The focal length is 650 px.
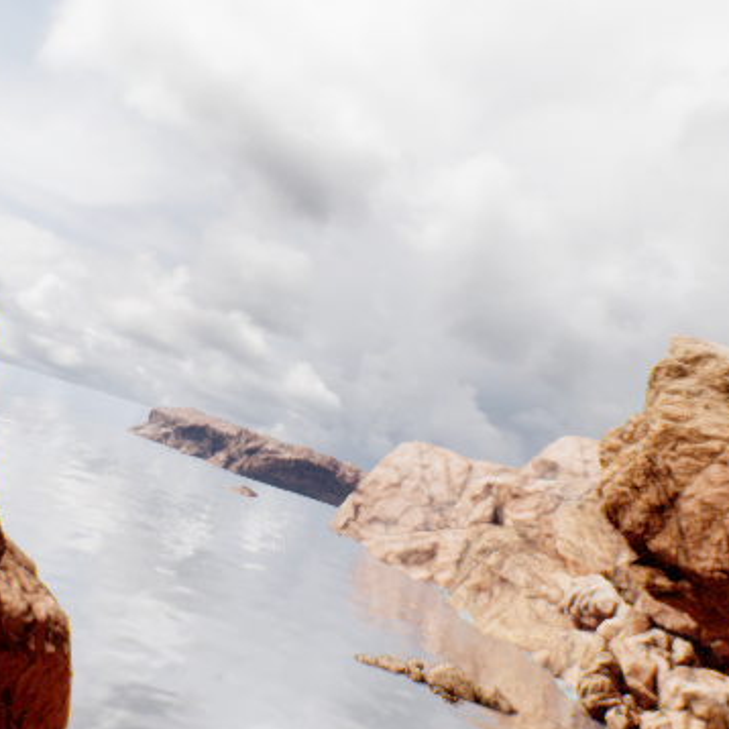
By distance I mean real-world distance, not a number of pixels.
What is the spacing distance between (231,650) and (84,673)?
695 inches

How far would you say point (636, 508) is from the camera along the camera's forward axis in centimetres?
6163

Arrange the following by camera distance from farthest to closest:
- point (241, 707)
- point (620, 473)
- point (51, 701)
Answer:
point (620, 473), point (241, 707), point (51, 701)

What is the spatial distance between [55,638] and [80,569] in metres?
61.4

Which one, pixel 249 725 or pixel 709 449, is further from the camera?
pixel 709 449

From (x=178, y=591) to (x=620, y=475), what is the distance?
4849 centimetres

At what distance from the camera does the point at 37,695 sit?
47.8ft

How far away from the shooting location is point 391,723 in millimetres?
60077

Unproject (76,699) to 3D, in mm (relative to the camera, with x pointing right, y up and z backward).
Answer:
(-20103, -22971, -43813)

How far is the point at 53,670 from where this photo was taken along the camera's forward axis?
14938mm

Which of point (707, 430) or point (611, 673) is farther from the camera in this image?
point (611, 673)

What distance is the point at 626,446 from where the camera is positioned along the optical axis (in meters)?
66.5

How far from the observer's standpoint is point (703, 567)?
55750 mm

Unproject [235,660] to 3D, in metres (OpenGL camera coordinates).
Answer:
(-12.47, -27.21, -60.82)

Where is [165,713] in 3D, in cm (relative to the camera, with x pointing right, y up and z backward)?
(-1459, -2490, -4664)

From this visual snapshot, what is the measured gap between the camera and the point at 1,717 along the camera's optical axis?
13.5 metres

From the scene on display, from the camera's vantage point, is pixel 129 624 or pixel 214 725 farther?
pixel 129 624

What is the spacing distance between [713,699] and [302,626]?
1853 inches

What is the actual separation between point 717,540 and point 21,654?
53366 mm

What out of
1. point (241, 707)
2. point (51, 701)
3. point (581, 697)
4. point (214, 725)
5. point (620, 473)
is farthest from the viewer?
point (581, 697)

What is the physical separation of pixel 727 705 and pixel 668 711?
6042mm

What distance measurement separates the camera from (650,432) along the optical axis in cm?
6141

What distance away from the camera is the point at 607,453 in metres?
67.9
